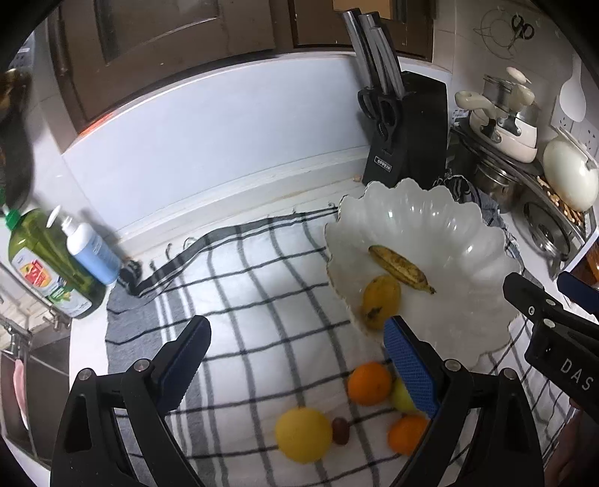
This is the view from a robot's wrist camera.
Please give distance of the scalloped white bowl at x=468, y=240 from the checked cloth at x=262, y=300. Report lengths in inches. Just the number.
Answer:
13
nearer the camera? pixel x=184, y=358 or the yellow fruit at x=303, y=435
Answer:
pixel x=184, y=358
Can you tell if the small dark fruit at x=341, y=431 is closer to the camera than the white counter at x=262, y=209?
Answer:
Yes.
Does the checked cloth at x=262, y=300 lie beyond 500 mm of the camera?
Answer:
No.
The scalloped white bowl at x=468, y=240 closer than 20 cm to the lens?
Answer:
No.
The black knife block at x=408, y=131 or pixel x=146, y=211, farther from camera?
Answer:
pixel x=146, y=211
